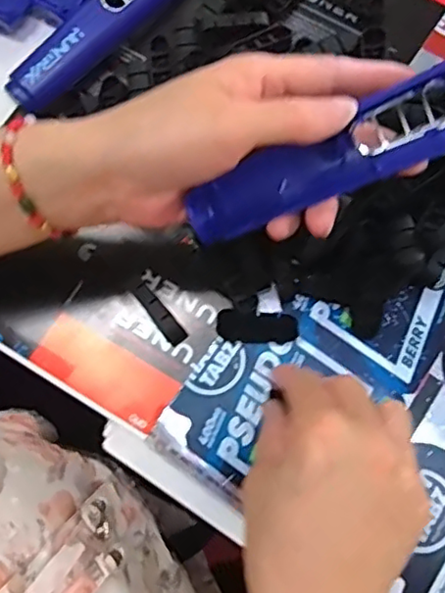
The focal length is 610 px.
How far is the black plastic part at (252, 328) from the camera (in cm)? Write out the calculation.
Endpoints: (216, 323), (298, 331)
Actual size ≈ 4.9 cm
Apparent size = √((298 − 216)² + (331 − 323)²) = 82 px
Depth = focal length × actual size ÷ apparent size = 610 × 4.9 ÷ 82 = 36.5 cm
